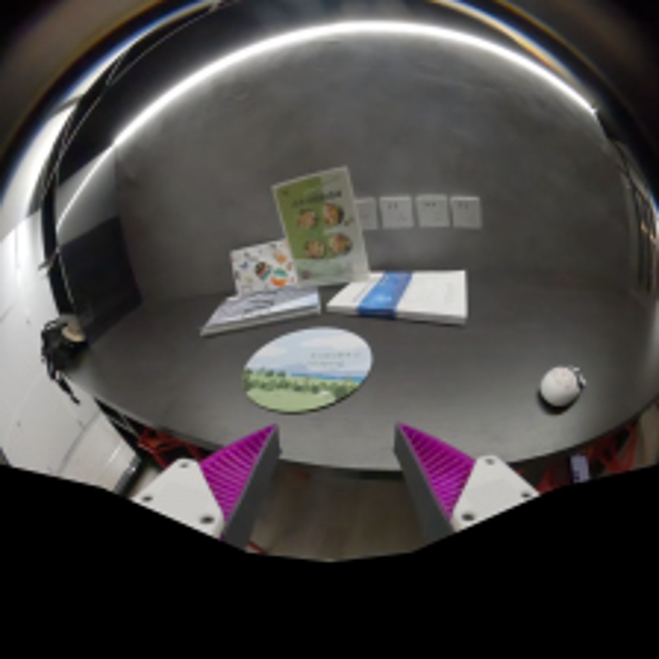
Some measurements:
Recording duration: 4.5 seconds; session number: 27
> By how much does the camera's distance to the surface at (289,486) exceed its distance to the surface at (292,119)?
0.571 m.
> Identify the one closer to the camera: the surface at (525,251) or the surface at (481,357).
The surface at (481,357).
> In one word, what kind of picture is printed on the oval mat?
Landscape
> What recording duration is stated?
The stated recording duration is 4.5 seconds.
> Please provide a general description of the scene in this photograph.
A two-fingered gripper extends towards a dark table set against a grey wall, seen through a wide, curved lens. On the table are an oval mat printed with a landscape, some books or booklets, upright printed items and a small white rounded object. A bright strip of light arches above, and a row of white wall plates is mounted behind the table.
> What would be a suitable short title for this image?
Gripper Facing a Dark Tabletop
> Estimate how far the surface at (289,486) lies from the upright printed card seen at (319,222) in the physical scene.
1.216 m.
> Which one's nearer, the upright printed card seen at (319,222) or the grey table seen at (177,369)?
The grey table.
